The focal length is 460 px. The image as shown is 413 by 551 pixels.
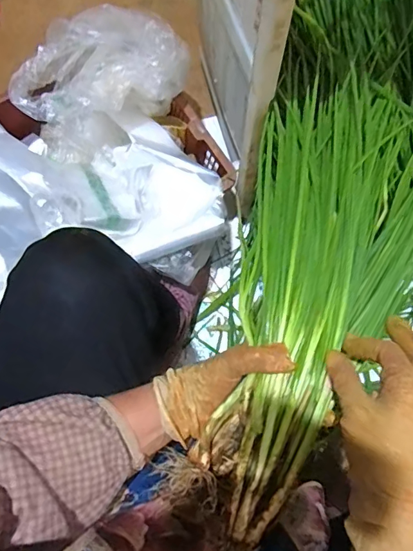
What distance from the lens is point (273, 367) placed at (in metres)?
0.39

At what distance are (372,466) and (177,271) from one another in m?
0.42

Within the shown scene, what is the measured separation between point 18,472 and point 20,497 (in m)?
0.01

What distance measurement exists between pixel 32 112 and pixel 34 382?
432 mm

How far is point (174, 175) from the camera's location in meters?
0.65

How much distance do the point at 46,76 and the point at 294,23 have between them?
1.216ft

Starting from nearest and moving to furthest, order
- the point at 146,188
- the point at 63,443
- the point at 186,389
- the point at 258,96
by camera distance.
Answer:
the point at 63,443 < the point at 186,389 < the point at 258,96 < the point at 146,188

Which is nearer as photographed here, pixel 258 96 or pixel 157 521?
pixel 157 521

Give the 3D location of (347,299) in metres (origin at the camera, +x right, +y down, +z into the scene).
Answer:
(0.124, 0.020, 0.411)

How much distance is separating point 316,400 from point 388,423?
0.07 m

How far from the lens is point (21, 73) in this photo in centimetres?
64.8

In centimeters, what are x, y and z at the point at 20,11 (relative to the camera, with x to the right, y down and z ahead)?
(-38.6, -54.8, 90.4)

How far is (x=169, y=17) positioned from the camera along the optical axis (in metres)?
0.94

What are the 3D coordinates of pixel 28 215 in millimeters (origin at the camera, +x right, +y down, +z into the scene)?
(-235, -80, 599)

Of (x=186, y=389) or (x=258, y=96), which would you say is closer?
(x=186, y=389)

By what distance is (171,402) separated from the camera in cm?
40.0

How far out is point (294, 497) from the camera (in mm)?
546

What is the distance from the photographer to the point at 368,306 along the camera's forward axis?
1.388ft

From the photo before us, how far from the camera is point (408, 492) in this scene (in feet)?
1.03

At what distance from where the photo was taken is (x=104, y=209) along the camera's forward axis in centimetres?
62.9

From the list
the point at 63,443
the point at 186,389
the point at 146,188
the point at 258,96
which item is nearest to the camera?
the point at 63,443

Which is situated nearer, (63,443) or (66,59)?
(63,443)

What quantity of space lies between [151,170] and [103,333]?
302mm
